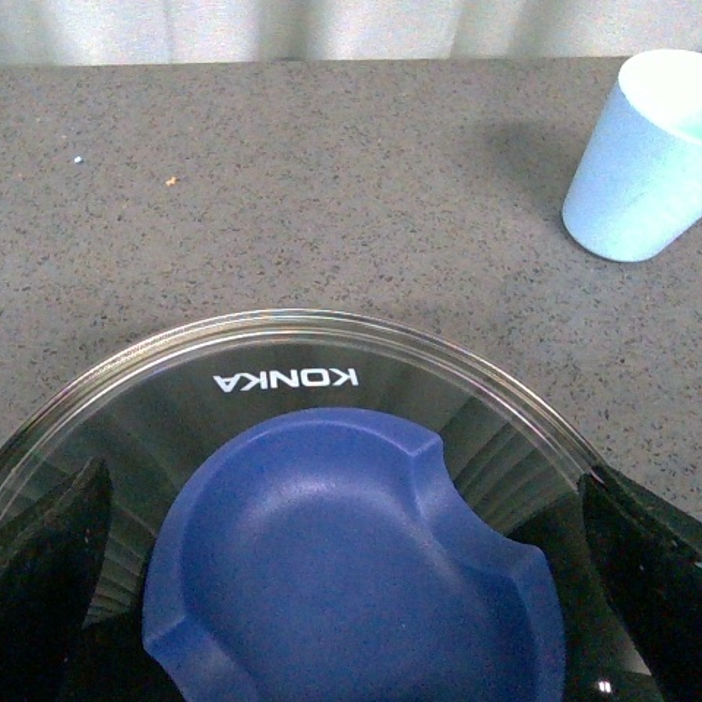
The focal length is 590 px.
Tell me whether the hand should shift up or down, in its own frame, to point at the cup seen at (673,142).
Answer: up
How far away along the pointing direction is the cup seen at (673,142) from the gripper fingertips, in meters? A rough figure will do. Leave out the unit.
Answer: 0.18
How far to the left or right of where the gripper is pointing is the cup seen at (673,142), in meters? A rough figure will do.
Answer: 0.16 right
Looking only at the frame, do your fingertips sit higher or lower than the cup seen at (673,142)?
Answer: lower
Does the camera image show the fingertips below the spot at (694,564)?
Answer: no
